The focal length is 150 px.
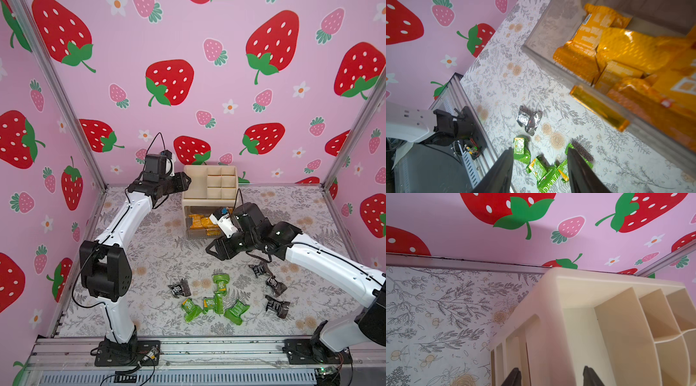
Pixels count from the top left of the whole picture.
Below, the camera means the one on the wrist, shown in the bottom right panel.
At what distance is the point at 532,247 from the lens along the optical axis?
0.382 metres

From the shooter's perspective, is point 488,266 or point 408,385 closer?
point 408,385

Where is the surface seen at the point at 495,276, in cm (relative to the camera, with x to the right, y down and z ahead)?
(-11.2, -3.0, 37.6)

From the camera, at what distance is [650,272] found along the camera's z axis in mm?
652

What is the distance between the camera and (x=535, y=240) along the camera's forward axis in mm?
362

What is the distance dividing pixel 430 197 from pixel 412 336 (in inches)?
8.62

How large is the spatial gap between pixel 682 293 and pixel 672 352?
0.246ft

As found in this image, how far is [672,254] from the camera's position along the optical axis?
1.879ft

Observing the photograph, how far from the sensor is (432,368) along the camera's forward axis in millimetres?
270

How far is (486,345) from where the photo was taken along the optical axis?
31.2 cm

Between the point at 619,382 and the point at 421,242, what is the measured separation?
402mm

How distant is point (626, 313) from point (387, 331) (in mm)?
366

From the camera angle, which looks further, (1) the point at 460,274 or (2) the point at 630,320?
(1) the point at 460,274

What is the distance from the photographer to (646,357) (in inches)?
4.55

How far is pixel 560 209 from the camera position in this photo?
0.296 meters

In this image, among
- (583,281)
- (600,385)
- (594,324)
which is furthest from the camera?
(594,324)

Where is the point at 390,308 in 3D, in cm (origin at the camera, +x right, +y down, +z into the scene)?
(-26.2, 3.2, 28.1)

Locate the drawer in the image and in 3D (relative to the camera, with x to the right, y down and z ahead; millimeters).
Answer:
(576, 290), at (29, 1, 116)
